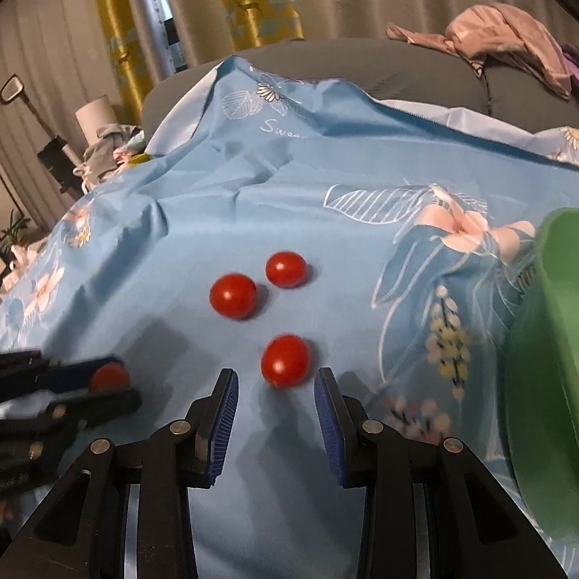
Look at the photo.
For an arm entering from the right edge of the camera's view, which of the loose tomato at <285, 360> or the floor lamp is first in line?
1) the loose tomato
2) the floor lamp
1) the loose tomato
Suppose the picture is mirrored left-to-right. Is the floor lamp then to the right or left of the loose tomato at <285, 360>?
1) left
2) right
2) right
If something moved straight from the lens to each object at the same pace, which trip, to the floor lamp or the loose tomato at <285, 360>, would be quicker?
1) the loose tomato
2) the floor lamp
1) the loose tomato
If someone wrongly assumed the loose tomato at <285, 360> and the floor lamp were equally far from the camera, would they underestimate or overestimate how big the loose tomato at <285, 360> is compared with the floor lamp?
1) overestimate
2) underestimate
1) overestimate
